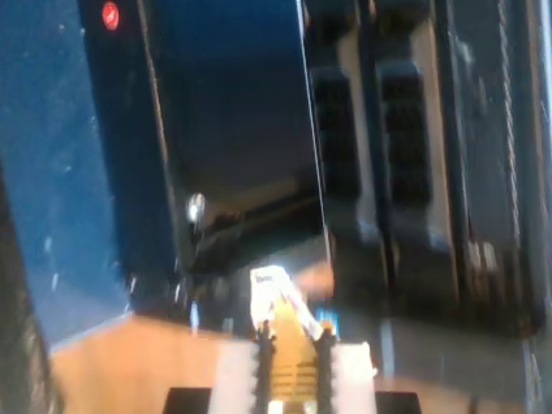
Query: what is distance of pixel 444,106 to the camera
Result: About 25.0 centimeters
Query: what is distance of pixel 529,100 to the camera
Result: About 23.4 centimeters
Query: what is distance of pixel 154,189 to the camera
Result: About 37.1 centimeters
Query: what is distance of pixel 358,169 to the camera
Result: About 27.5 centimeters
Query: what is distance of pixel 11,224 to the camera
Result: About 31.1 centimeters
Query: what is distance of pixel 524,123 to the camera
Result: About 23.7 centimeters
